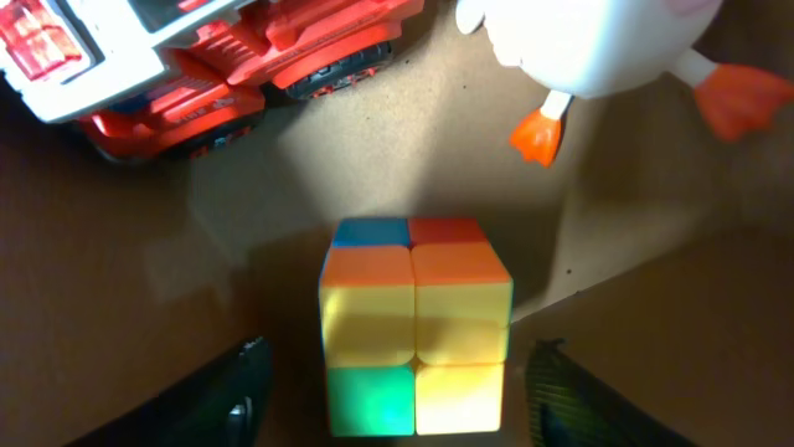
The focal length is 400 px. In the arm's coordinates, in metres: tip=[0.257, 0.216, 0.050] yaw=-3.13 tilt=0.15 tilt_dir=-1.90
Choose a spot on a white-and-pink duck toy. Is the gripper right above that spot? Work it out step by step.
White-and-pink duck toy: pixel (593, 47)
Spot straight below the gripper: (391, 352)
Gap right in the picture: about 0.045 m
Gap up in the picture: about 0.073 m
Picture right, in the arm's axes = (cos(yaw), sin(yaw)) = (cos(-3.13), sin(-3.13)) = (-1.000, -0.012)
Picture up, in the arm's axes = (-sin(yaw), cos(yaw)) = (0.012, -1.000)
Move = gap right * picture right + gap up * picture up = 0.045 * (-1.000, -0.012) + 0.073 * (0.012, -1.000) = (-0.044, -0.074) m
Goal = tip + move = (0.257, 0.216) + (-0.044, -0.074) = (0.213, 0.142) m
Distance to move = sqrt((-0.044)^2 + (-0.074)^2) = 0.086 m
Lined up (within 0.02 m)? 0.086 >= 0.02, so no
